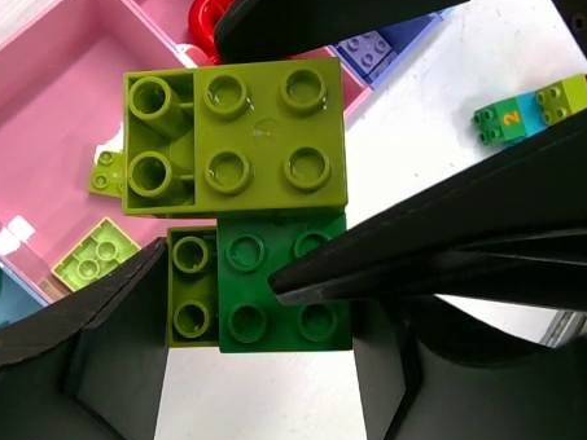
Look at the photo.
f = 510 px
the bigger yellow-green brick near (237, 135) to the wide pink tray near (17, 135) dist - 279 mm
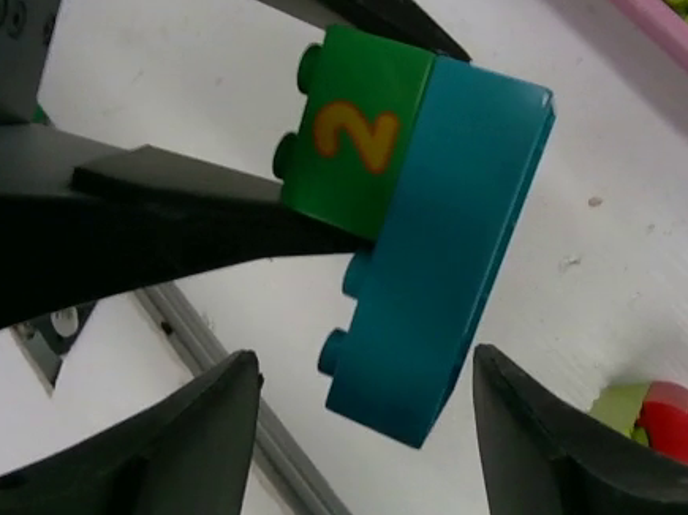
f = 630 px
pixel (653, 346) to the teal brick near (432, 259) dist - 183 mm
